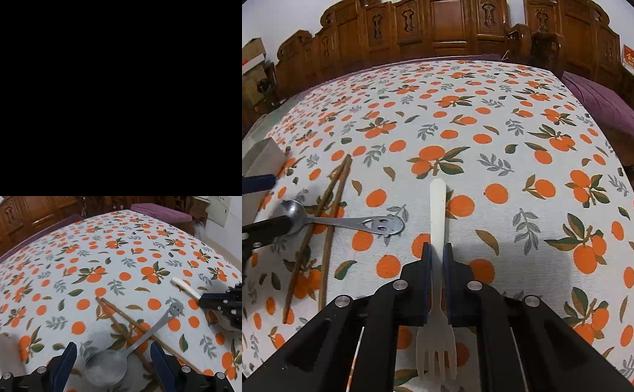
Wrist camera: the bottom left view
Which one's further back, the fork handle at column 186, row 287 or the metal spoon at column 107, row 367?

The fork handle

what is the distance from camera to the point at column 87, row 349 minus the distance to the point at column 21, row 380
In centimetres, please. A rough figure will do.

10cm

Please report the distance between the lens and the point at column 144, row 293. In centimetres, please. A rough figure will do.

20cm

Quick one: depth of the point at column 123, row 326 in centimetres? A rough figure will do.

17cm

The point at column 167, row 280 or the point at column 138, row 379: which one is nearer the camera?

The point at column 138, row 379

